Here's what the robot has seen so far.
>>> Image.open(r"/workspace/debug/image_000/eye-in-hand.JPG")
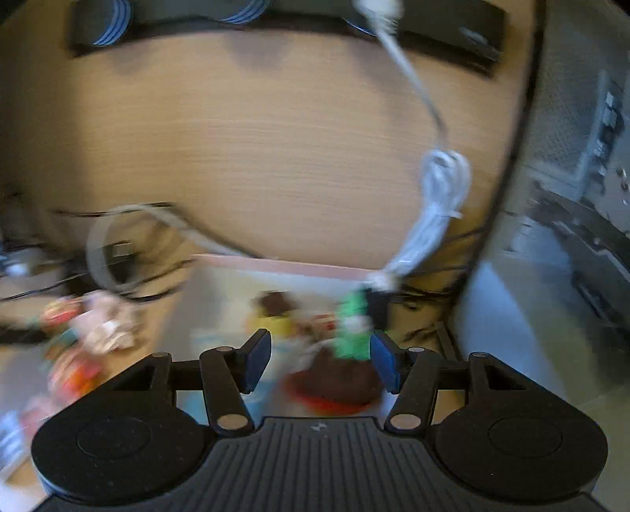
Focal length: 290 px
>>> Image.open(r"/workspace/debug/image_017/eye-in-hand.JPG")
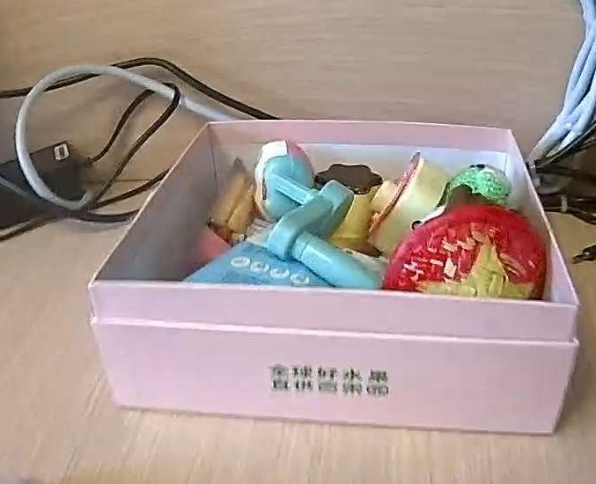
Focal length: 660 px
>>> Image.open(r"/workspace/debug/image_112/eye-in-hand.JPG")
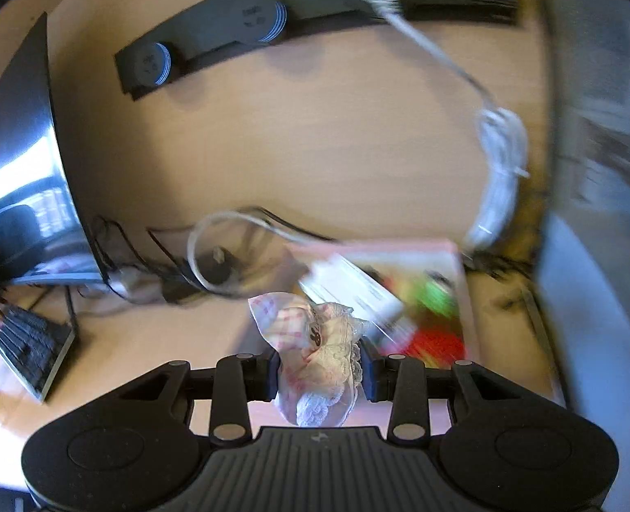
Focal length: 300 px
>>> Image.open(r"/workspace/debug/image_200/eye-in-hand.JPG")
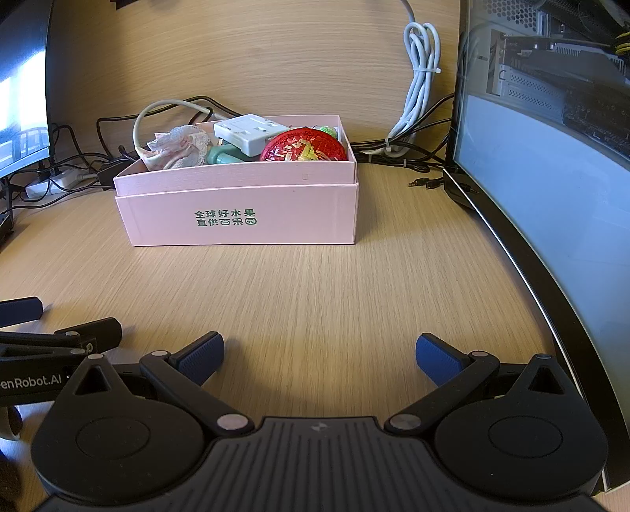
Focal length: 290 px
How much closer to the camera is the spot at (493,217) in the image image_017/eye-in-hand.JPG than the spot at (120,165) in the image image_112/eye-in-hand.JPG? 13.7 centimeters
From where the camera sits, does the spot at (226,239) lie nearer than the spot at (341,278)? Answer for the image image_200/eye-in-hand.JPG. no
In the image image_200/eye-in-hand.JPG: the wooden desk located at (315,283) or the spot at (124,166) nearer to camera the wooden desk located at (315,283)
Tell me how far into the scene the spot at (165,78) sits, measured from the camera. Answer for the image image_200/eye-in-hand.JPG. approx. 32.6 centimeters
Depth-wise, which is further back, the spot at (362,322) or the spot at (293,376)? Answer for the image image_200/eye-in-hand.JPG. the spot at (362,322)
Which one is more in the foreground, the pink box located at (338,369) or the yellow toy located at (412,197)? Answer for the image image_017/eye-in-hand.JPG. the pink box
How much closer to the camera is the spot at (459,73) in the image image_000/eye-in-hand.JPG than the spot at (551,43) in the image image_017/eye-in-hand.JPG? 18.5 centimeters
